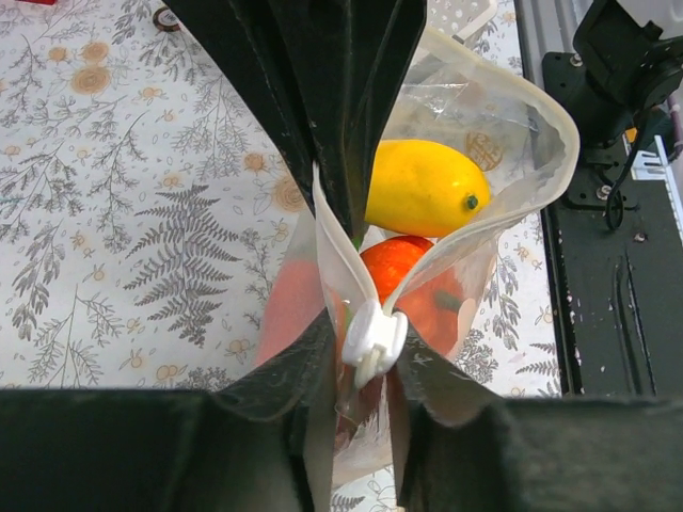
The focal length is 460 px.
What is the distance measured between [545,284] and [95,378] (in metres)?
0.387

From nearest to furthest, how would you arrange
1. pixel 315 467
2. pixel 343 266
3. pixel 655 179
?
1. pixel 315 467
2. pixel 343 266
3. pixel 655 179

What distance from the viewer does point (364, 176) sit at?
150 millimetres

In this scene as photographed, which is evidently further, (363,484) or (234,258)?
(234,258)

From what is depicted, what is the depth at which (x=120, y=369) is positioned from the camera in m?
0.377

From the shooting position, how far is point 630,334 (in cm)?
38.0

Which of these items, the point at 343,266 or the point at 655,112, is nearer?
the point at 343,266

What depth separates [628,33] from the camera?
0.339 meters

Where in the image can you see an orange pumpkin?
[391,259]

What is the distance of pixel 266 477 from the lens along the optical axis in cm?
5.3

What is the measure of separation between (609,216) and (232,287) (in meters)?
0.355

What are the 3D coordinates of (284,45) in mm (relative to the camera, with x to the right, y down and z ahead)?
(-13, -49, 108)

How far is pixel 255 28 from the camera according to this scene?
0.340ft

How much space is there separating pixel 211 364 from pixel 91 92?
1.069 feet

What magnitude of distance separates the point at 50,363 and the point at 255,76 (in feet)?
1.197

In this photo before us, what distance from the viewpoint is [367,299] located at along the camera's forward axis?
0.389 ft

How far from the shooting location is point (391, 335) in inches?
4.49

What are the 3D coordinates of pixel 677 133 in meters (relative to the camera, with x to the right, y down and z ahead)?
(0.356, -0.130, 0.462)
